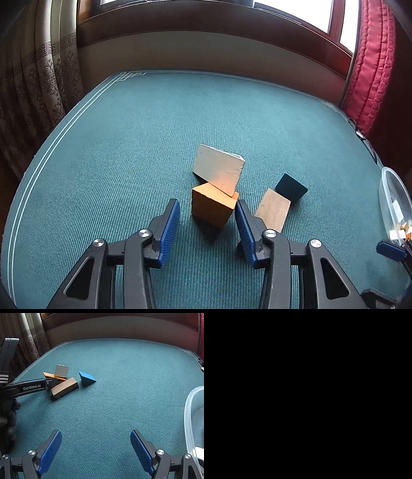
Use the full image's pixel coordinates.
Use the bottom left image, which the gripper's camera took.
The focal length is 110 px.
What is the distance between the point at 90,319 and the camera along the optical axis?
0.492 meters

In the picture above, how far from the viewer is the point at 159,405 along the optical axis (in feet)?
0.552

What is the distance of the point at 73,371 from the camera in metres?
0.285

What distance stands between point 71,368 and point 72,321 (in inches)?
18.27

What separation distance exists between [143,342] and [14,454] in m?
0.580

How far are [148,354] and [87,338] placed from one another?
1.269 feet

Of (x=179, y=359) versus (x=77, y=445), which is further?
(x=179, y=359)

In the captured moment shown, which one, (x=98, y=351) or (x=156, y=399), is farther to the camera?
(x=98, y=351)

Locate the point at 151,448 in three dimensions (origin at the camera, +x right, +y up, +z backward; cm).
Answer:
(4.4, -4.4, -7.6)

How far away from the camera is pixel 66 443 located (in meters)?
0.142

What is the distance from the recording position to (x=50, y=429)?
16.1 cm

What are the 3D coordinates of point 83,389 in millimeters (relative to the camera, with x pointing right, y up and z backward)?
(-39, 14, -223)

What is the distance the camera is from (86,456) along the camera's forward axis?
0.413ft

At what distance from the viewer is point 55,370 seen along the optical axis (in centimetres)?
23.0

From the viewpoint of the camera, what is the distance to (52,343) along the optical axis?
683 mm

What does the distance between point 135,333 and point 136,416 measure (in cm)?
49.2

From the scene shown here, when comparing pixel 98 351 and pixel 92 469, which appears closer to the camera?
pixel 92 469
